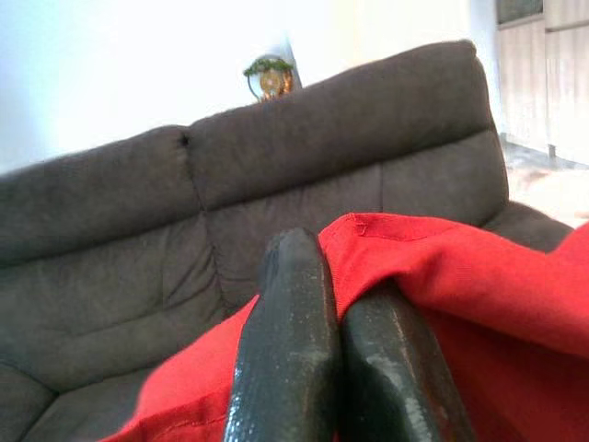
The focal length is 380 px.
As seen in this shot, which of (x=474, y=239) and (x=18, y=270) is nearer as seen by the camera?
(x=474, y=239)

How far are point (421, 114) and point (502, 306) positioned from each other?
0.780m

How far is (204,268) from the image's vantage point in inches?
33.04

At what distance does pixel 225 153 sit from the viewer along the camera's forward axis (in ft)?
2.600

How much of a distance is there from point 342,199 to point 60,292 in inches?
26.06

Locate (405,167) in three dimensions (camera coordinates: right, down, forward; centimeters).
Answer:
(22.9, -11.2, 80.1)

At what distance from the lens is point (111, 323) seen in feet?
2.725

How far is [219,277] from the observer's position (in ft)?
2.756

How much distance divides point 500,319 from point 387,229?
28 millimetres

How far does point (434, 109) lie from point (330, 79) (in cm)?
22.5

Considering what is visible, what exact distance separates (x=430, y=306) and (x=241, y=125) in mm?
760

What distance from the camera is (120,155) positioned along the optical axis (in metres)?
0.814

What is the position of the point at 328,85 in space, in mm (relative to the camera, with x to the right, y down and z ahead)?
(63, -280, 782)

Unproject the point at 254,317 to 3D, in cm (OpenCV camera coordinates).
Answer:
(-0.7, 1.6, 6.3)

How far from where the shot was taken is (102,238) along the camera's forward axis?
0.841 meters

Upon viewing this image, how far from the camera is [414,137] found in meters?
0.788

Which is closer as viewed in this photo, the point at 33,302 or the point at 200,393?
the point at 200,393

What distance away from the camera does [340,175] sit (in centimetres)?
80.7

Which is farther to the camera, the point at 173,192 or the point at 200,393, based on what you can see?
the point at 173,192

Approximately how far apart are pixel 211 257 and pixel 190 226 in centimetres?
8.5

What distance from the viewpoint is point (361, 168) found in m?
0.806
